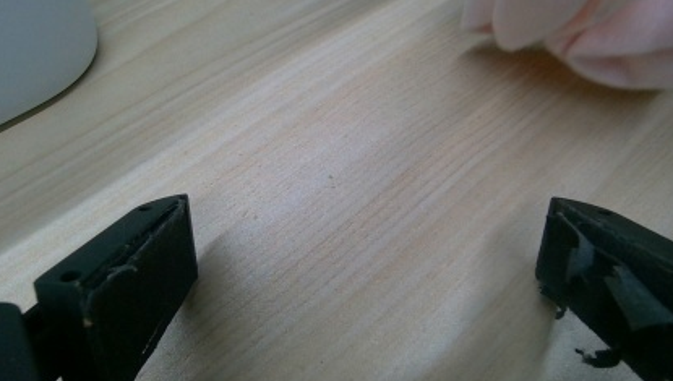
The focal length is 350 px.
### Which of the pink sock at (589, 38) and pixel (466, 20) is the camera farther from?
pixel (466, 20)

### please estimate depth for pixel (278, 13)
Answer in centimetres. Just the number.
14.2

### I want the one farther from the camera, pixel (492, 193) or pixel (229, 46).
pixel (229, 46)

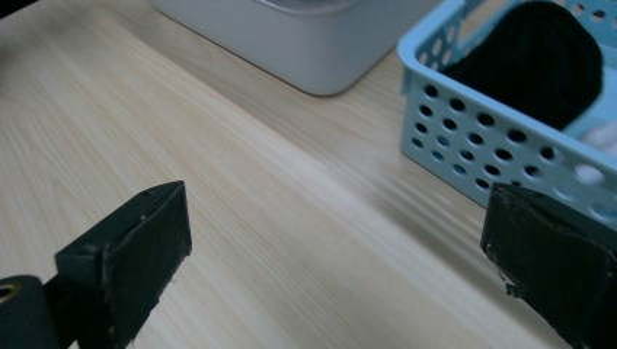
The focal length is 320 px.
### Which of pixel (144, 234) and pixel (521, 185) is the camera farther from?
pixel (521, 185)

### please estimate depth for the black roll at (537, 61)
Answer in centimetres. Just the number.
16.0

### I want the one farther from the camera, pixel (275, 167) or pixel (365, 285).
pixel (275, 167)

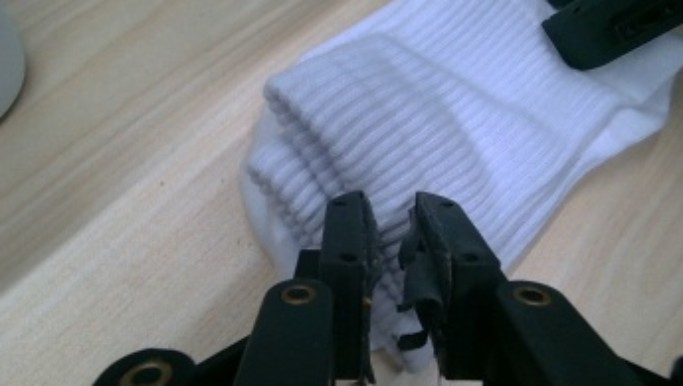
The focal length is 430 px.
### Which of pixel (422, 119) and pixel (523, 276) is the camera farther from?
pixel (523, 276)

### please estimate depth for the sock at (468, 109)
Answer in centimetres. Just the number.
12.7

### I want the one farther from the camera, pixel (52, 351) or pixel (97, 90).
pixel (97, 90)

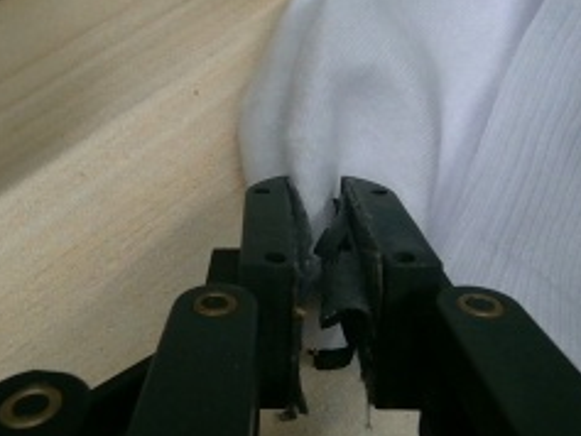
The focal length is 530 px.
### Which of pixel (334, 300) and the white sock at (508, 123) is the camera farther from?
white sock at (508, 123)

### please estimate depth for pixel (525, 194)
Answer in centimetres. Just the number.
13.6

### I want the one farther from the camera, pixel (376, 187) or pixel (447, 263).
pixel (447, 263)

